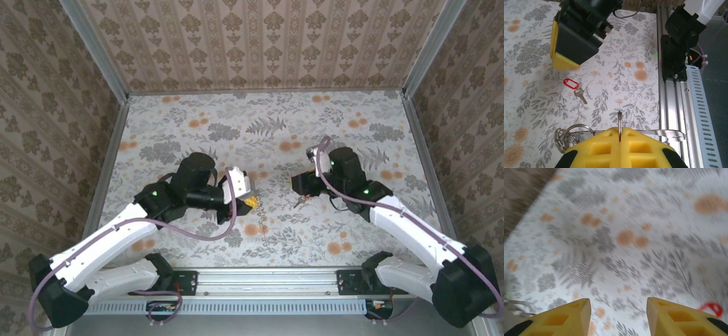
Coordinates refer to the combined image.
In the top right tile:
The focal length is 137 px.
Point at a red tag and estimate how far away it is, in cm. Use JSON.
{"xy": [569, 83], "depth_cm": 38.1}
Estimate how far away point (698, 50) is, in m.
0.47
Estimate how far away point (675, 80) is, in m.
0.40
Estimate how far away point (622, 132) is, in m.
0.08
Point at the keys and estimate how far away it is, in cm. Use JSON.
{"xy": [576, 91], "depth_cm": 36.9}
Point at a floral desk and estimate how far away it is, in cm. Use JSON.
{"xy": [626, 45], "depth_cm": 47.4}
